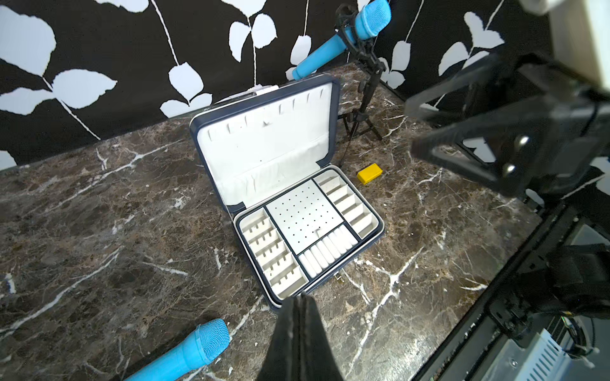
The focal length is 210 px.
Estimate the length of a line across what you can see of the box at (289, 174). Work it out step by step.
True span ≈ 28.3 cm
Edge pixels: (258, 92), (329, 276)
Span in the image = √((329 − 258)² + (276 − 92)²) = 197 px
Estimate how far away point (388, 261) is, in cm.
42.6
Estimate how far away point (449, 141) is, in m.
0.16
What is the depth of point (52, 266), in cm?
36.5
